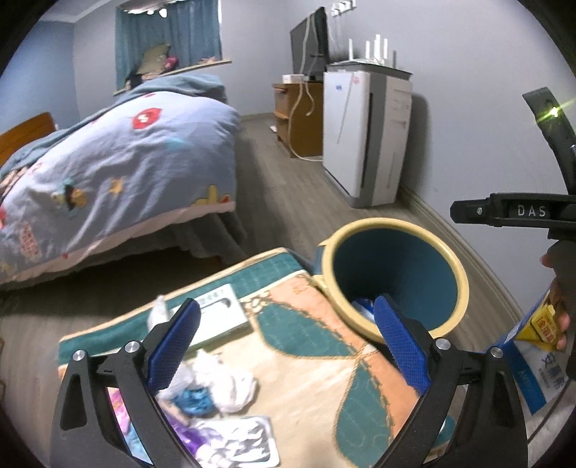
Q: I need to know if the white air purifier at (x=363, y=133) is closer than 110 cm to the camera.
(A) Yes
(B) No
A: (A) Yes
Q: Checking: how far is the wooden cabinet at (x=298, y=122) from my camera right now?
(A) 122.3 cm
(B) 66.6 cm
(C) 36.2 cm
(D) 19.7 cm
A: (A) 122.3 cm
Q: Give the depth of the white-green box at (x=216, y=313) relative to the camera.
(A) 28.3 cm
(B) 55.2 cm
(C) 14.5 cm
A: (A) 28.3 cm
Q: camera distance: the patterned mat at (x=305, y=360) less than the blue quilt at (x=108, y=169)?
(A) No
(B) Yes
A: (B) Yes
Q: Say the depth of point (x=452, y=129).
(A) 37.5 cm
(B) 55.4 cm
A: (B) 55.4 cm
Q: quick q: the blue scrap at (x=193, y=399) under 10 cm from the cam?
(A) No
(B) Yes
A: (A) No
